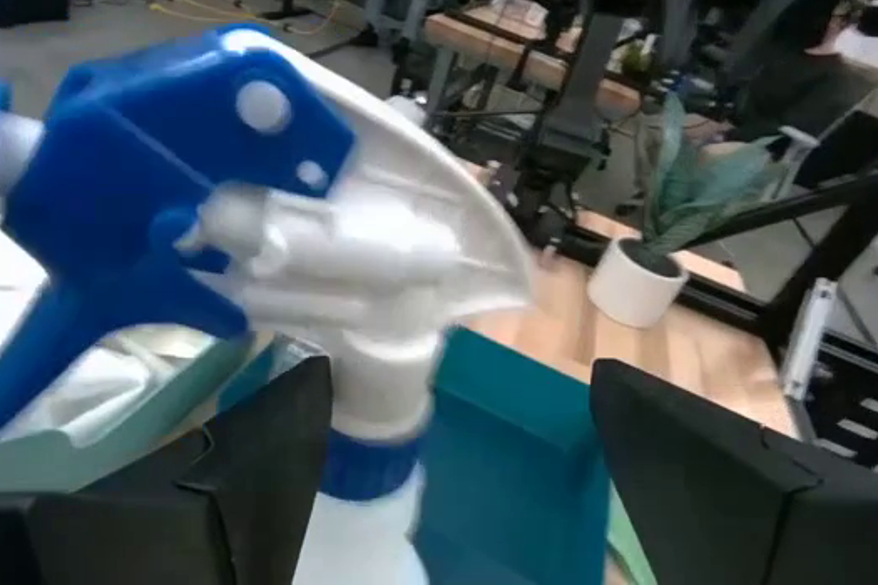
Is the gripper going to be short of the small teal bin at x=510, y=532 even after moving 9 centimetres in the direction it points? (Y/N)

Y

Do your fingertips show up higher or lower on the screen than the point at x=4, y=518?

higher

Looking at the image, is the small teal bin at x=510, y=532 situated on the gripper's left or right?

right

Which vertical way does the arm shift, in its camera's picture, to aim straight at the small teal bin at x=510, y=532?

down

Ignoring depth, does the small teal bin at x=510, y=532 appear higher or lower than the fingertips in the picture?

lower

